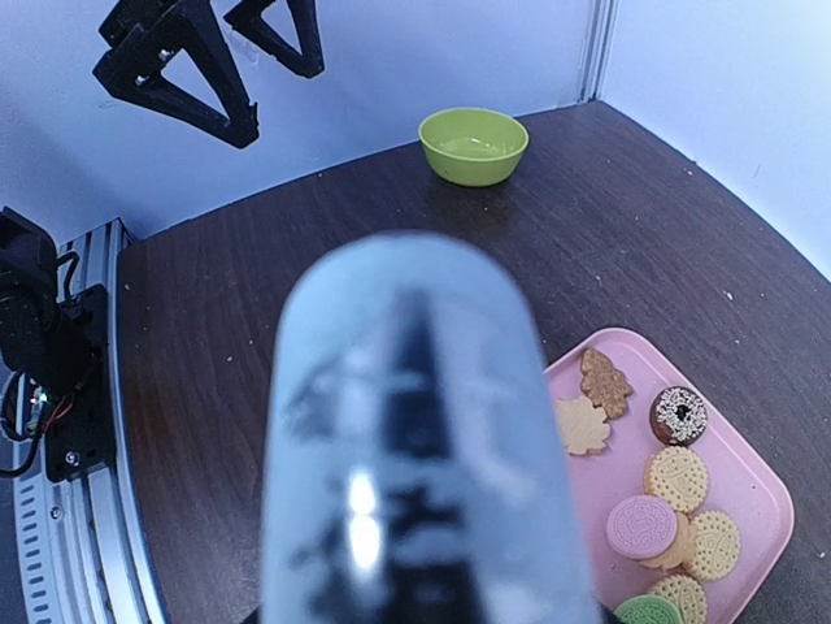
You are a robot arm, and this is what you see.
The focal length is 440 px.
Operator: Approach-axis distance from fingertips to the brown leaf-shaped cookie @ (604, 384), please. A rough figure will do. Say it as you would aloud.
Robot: seven inches
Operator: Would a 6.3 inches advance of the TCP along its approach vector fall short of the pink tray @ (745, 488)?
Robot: nope
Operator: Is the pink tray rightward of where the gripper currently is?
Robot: yep
